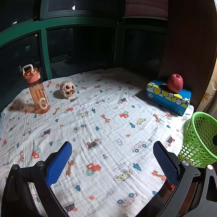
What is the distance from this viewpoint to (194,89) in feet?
1.351

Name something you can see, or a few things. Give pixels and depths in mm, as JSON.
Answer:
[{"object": "printed cloth", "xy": [105, 120], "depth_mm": 395}]

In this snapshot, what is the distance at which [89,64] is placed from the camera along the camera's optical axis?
2.471ft

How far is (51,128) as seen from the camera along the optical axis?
355 mm

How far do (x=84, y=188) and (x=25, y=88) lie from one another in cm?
64.5

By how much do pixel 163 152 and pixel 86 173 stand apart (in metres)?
0.231

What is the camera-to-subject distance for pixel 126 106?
466mm

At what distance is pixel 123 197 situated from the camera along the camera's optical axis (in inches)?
6.98

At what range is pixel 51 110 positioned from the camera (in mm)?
438

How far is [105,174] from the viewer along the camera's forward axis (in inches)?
9.18

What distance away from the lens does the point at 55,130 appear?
351 mm

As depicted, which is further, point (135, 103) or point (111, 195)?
point (135, 103)

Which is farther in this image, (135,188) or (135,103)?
(135,103)

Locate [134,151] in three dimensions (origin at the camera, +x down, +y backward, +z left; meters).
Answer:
(0.131, -0.288, -0.078)

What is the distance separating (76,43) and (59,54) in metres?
0.143

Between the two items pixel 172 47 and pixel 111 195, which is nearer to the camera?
pixel 111 195

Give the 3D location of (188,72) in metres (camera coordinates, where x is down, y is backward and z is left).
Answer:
(-0.202, -0.404, -0.426)

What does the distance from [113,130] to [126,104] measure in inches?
6.59
